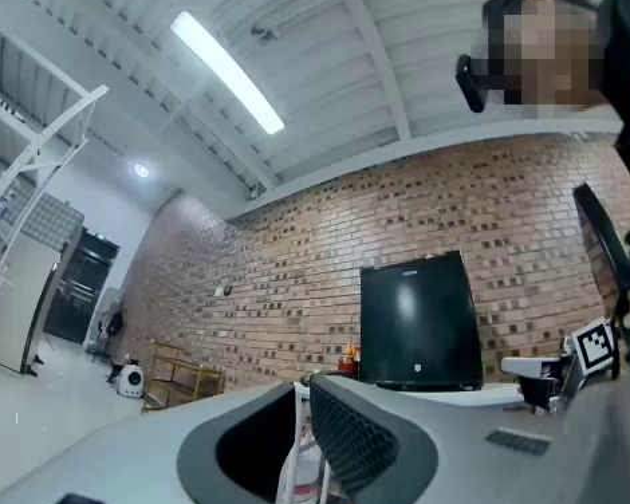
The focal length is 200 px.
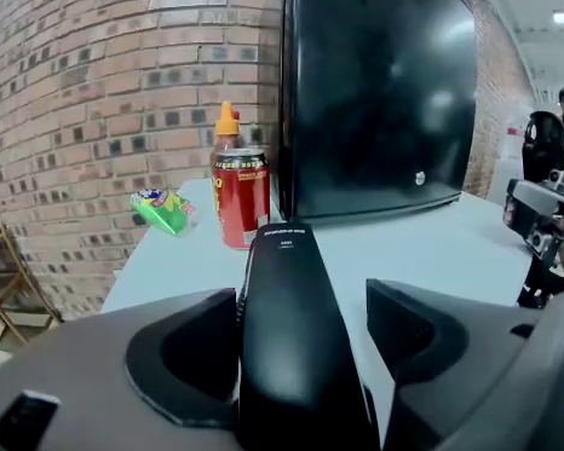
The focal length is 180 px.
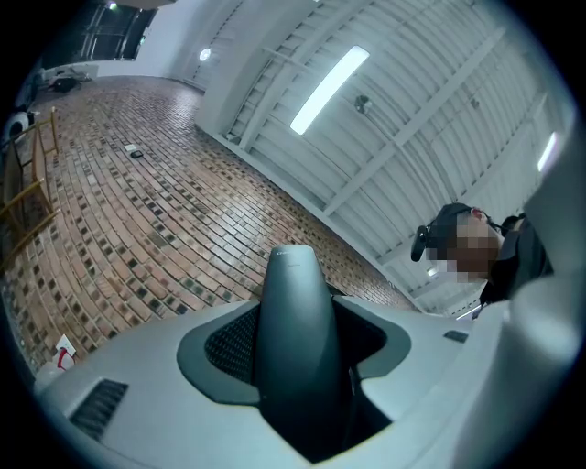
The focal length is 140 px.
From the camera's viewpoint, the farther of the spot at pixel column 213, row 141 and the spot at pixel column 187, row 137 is the spot at pixel column 213, row 141.
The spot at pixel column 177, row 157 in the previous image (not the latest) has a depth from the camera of 0.49 m.
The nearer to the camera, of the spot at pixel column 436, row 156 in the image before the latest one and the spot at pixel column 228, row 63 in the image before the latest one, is the spot at pixel column 436, row 156 in the image before the latest one.
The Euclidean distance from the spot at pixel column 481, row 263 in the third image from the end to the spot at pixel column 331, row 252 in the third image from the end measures 0.96 m.
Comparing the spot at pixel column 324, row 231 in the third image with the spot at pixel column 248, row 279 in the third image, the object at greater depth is the spot at pixel column 324, row 231 in the third image.
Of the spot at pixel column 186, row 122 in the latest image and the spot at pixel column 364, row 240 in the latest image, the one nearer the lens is the spot at pixel column 186, row 122 in the latest image.
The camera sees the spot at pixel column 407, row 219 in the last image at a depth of 1.90 m.
